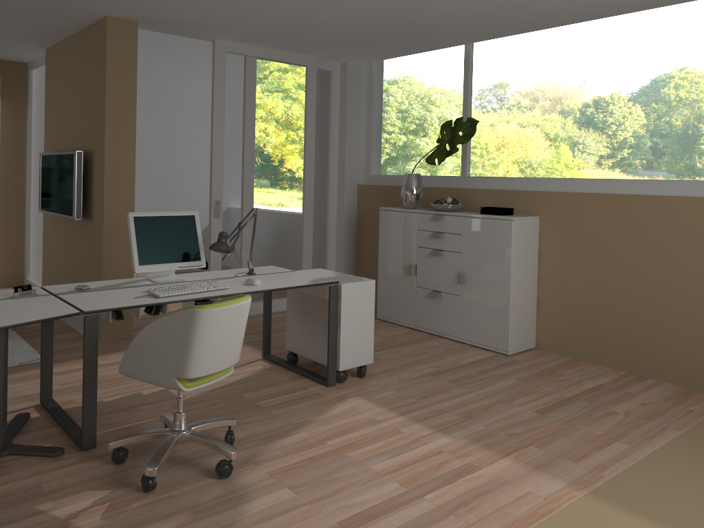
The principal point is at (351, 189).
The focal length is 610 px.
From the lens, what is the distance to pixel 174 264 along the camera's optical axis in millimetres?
3816

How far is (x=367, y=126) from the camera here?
6715mm

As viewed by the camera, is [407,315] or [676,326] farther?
[407,315]

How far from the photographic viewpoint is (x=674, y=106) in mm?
4292

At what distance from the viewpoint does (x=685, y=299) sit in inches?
162

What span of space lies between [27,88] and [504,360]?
20.0 ft

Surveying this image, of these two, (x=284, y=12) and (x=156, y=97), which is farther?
(x=156, y=97)

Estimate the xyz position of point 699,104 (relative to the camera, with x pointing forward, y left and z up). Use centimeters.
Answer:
(417, -239, 59)

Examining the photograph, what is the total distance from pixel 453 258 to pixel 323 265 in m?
1.86

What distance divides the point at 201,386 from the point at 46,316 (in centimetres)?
80

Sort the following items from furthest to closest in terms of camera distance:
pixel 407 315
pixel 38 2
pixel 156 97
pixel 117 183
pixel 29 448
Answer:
pixel 156 97, pixel 407 315, pixel 117 183, pixel 38 2, pixel 29 448

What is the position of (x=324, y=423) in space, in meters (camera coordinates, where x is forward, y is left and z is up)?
(3.38, 0.16, -1.31)

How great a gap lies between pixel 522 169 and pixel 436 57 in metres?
1.50

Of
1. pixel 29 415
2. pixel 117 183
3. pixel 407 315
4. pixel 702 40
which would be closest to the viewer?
pixel 29 415

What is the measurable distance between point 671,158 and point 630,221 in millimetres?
521

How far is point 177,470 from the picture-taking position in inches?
110

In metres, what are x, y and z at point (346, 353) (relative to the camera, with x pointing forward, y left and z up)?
(4.01, 0.03, -1.09)

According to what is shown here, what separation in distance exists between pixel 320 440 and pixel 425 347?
195 cm

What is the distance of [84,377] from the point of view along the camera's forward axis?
295cm

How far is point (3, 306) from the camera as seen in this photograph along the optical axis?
9.79 feet

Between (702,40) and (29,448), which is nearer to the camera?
(29,448)

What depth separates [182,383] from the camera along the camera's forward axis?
105 inches

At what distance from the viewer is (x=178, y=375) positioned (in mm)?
2643
